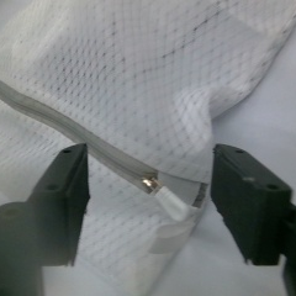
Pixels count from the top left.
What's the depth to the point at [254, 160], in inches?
3.5 inches
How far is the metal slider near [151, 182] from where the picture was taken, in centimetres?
15.8 centimetres
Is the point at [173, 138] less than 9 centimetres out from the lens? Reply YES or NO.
NO
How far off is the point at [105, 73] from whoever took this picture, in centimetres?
18.2 centimetres
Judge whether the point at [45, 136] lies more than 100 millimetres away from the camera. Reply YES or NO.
YES
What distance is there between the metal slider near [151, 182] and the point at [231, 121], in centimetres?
6.5 centimetres
